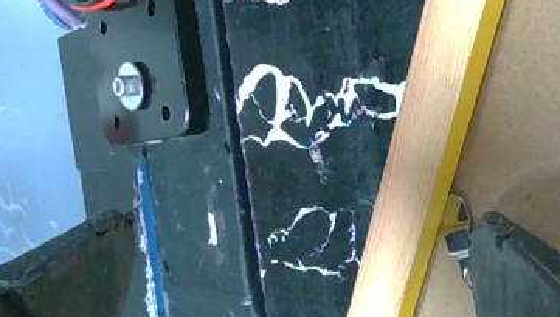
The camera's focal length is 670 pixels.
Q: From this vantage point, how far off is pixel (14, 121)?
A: 39.5 cm
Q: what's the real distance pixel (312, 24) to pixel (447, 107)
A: 6.6 cm
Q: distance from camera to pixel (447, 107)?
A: 14.7 cm
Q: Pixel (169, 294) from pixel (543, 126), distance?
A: 19.5 cm
